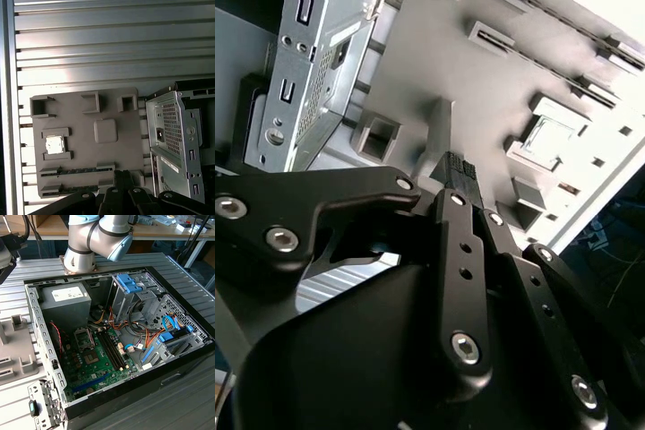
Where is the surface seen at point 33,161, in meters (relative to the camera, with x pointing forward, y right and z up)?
(0.365, -0.153, -0.112)

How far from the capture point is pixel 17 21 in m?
0.381

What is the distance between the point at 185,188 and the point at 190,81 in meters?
0.122

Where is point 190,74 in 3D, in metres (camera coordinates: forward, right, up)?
(0.372, 0.177, 0.071)

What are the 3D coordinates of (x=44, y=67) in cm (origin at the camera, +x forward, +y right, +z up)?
(37.6, -13.2, 8.4)

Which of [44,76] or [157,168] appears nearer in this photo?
[157,168]

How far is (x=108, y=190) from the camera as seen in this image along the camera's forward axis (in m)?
0.108

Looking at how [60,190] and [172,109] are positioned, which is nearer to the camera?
[172,109]

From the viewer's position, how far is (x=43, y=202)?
36.3cm

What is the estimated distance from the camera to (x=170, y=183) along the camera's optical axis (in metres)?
0.250

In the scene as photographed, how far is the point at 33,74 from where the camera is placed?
375mm

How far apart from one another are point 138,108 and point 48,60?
0.705 feet

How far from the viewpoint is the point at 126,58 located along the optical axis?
376mm

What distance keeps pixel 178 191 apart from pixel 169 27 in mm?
322

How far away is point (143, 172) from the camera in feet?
1.170

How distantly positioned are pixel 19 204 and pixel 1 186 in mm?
1000

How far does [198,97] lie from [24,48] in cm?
35.2

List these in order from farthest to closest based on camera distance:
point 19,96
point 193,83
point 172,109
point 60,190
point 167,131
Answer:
point 19,96 → point 60,190 → point 167,131 → point 172,109 → point 193,83

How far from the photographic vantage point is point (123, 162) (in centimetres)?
35.7

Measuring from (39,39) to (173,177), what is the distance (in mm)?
364

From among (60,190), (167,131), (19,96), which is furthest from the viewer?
(19,96)

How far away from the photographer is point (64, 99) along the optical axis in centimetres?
36.4

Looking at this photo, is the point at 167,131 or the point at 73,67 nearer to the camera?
the point at 167,131
